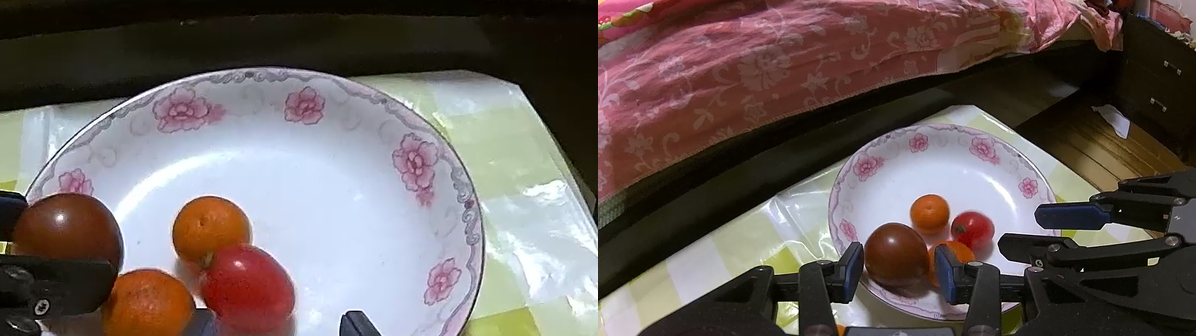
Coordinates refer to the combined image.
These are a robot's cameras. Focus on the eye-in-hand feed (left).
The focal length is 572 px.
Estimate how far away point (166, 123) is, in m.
0.267
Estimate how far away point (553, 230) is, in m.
0.232
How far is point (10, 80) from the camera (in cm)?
29.9
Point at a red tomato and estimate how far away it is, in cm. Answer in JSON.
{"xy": [247, 287], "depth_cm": 19.3}
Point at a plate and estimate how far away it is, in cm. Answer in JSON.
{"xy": [442, 175], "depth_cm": 22.2}
